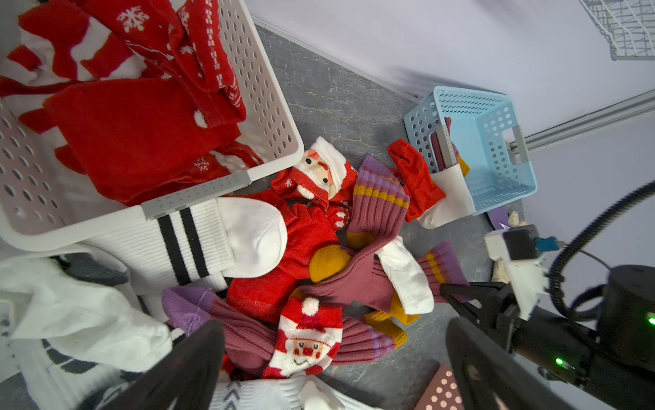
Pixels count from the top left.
[request] As seen from the camera, a string stretched from the white snowflake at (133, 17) to the gripper would run in which direction, left or right?
[reply] Right
[request] If the camera were centred on the white snowflake and should pan to centre the red-and-white Santa sock at (310, 328), which pan direction would be an error, right or left?
[reply] Left
